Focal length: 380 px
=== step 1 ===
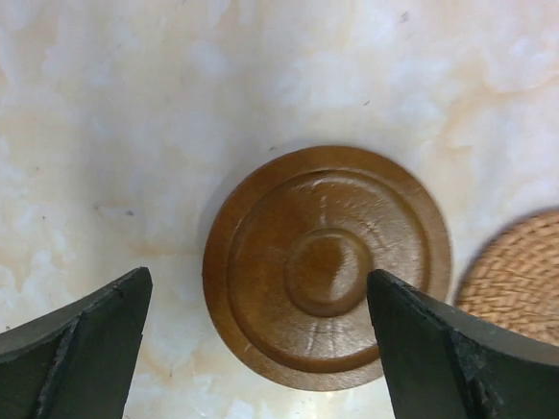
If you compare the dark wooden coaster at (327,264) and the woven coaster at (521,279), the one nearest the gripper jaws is the dark wooden coaster.
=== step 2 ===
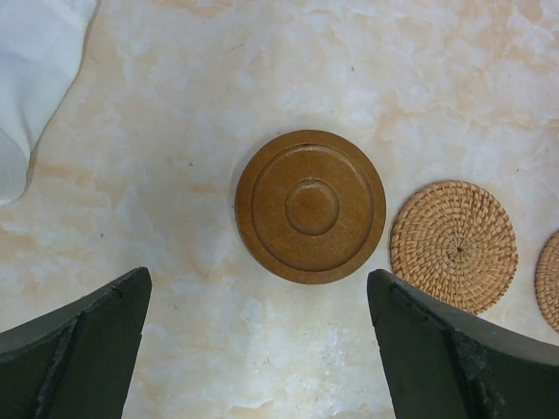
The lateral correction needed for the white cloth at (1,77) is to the left.
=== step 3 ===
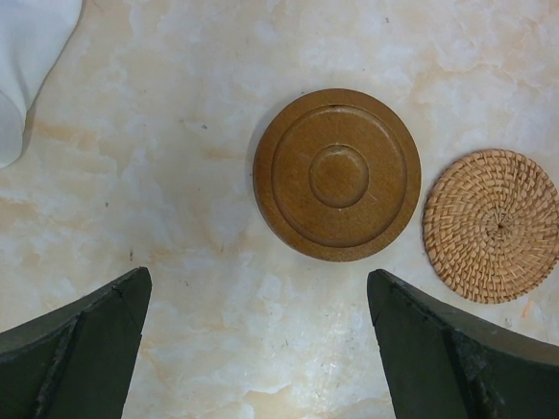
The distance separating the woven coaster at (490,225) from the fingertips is 7.6 inches.
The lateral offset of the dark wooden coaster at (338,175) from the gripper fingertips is 2.0 inches to the right.
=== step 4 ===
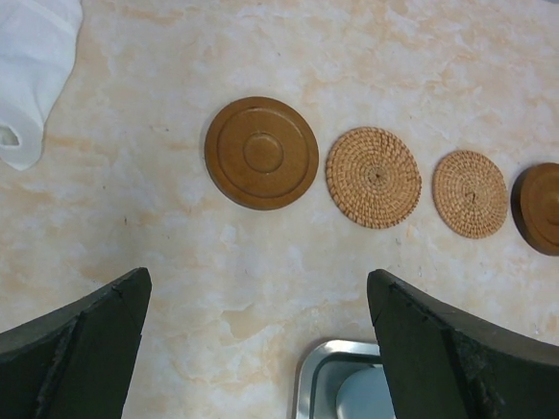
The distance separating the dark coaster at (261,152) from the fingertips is 8.9 inches.
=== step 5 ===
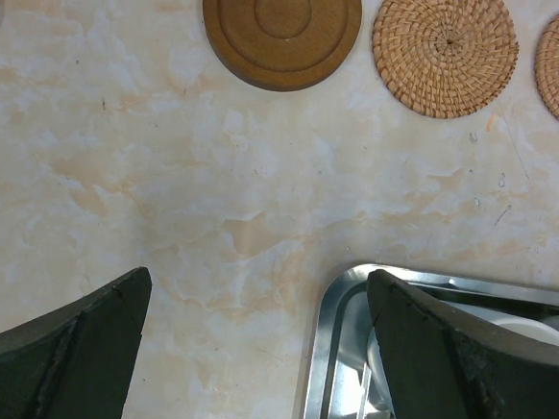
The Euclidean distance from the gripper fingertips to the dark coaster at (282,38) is 7.3 inches.
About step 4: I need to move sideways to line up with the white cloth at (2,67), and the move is 8.1 inches to the left.
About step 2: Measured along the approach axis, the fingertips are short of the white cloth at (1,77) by 5.3 inches.
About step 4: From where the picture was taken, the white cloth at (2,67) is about 11.6 inches away.
